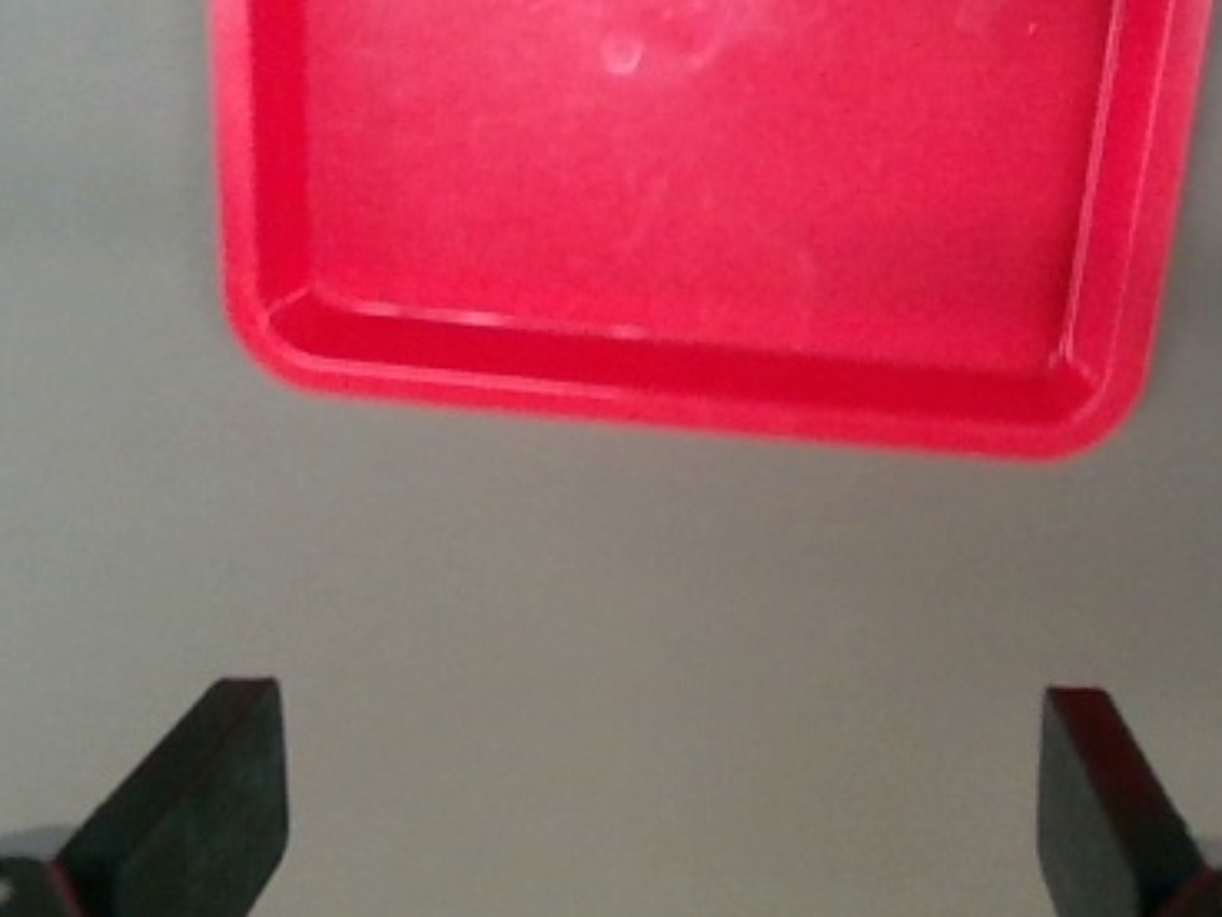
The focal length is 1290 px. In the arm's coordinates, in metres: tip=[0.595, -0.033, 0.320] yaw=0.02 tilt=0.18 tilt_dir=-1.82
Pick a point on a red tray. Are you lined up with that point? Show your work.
Red tray: at (708, 14)
Spot straight below the gripper: (757, 219)
Gap right in the picture ≈ -0.016 m
Gap up in the picture ≈ 0.073 m
Picture right, in the arm's axes = (cos(yaw), sin(yaw)) = (cos(0.02), sin(0.02)) = (1.000, 0.020)
Picture up, in the arm's axes = (-sin(yaw), cos(yaw)) = (-0.020, 1.000)
Move = gap right × picture right + gap up × picture up = -0.016 × (1.000, 0.020) + 0.073 × (-0.020, 1.000) = (-0.017, 0.073) m
New position = tip + move = (0.595, -0.033) + (-0.017, 0.073) = (0.578, 0.040) m
Distance to move = √((-0.017)² + 0.073²) = 0.075 m
Lined up (within 0.02 m)? 0.075 ≥ 0.02, so no
